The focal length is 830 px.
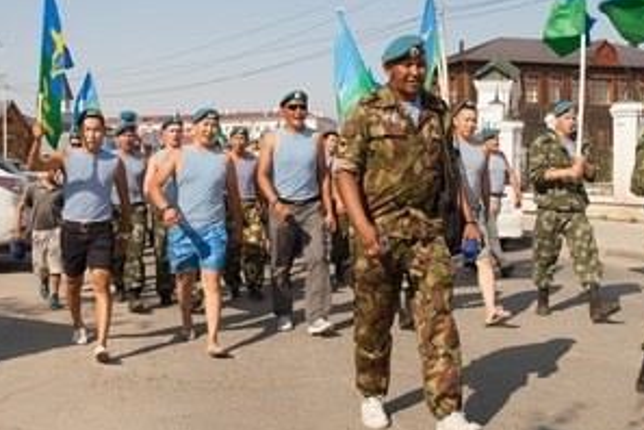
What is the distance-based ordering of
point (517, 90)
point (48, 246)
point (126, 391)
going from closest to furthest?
point (126, 391) → point (48, 246) → point (517, 90)

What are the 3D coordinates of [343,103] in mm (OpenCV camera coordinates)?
(258, -1314, 9691)

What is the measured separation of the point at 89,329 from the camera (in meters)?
7.26

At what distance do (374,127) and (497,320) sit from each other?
3404mm

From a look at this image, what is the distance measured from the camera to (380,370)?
14.8 ft

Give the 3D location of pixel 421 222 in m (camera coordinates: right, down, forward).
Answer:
(0.52, 0.04, 4.33)

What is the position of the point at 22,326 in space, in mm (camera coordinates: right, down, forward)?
(-2573, 950, 7385)

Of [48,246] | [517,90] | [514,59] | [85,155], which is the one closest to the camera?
[85,155]

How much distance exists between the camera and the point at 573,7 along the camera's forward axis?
11190mm

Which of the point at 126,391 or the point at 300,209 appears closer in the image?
the point at 126,391

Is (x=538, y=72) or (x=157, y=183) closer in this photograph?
(x=157, y=183)

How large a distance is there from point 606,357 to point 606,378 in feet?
2.07

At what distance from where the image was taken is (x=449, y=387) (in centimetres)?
416

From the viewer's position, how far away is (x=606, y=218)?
59.4 ft

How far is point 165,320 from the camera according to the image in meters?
7.85

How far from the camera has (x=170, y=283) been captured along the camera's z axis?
8.66 metres

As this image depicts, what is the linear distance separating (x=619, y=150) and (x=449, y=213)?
15.0 meters

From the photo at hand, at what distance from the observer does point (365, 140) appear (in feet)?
14.3

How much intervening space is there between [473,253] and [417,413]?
3.20ft

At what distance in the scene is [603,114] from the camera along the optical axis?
2271 inches

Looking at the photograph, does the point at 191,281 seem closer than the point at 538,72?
Yes

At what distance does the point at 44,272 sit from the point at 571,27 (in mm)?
7388

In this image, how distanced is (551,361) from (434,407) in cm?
198
